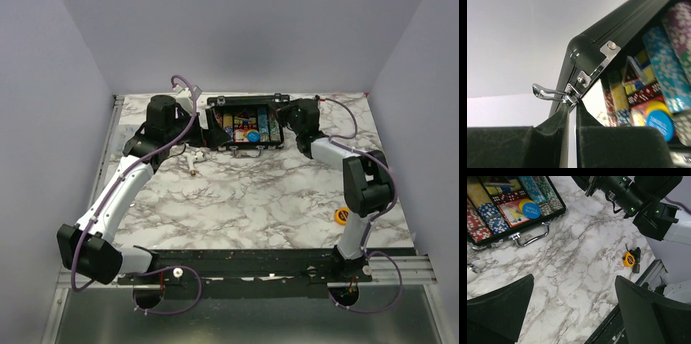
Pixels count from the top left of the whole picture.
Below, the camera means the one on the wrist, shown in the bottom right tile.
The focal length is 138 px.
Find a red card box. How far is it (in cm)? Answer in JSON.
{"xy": [509, 210], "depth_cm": 36.7}
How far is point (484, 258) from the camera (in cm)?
34.3
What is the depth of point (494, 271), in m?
0.349
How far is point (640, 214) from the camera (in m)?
0.304
